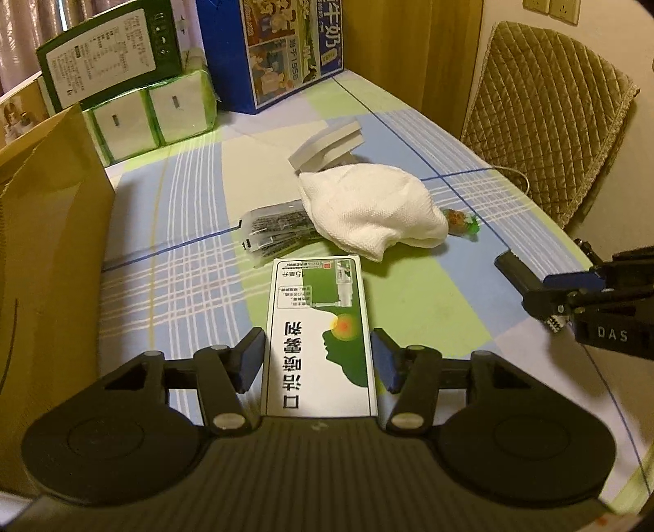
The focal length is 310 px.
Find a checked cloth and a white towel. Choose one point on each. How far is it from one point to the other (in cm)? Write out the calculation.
Checked cloth: at (184, 287), depth ~ 22.2 cm
White towel: at (368, 209), depth ~ 20.1 cm
Offset across the image ~ 14.9 cm
Depth offset = 22.2 - 20.1 = 2.1 cm
Distance = sqrt(offset across the image**2 + depth offset**2) = sqrt(14.9**2 + 2.1**2) = 15.0 cm
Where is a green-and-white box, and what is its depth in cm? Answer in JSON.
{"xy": [319, 340], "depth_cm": 15.0}
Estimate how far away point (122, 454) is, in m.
0.042
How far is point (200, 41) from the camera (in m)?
0.398
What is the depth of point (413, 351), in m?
0.101
